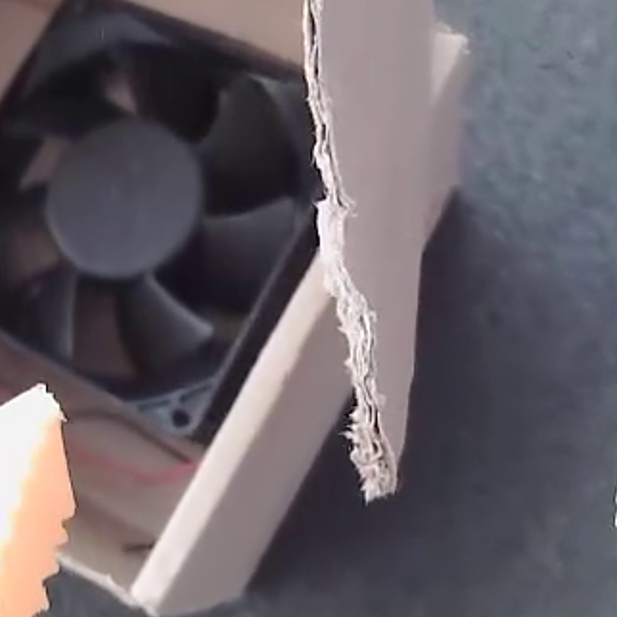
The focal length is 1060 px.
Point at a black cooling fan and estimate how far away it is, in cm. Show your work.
Pixel: (123, 221)
Opposite edges: (51, 363), (230, 44)
Size in the image = sqrt((230 - 51)^2 + (363 - 44)^2) = 366 px
True size ≈ 9.3 cm
Depth = focal length * true size / size in the image = 1060 * 9.3 / 366 = 26.9 cm
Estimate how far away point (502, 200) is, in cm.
28.6
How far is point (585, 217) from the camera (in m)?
0.283
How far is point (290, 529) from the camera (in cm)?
26.6
